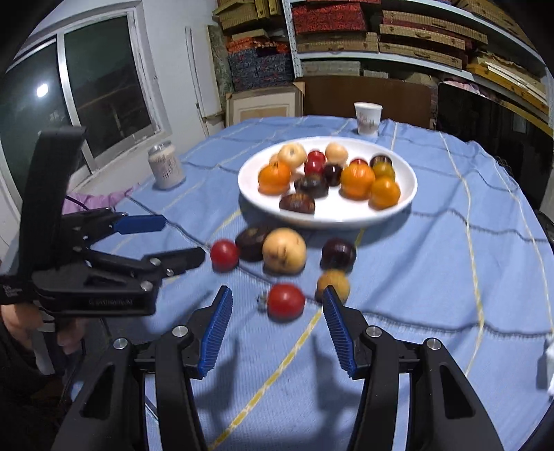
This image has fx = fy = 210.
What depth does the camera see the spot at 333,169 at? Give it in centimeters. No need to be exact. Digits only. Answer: 28
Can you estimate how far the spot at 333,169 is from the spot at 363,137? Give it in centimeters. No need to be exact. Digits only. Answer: 28
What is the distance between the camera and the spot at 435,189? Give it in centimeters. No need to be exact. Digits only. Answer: 28
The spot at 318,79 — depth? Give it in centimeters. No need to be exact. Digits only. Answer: 110
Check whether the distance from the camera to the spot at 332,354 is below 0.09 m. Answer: No.
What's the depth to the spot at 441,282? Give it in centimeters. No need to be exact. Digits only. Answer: 16
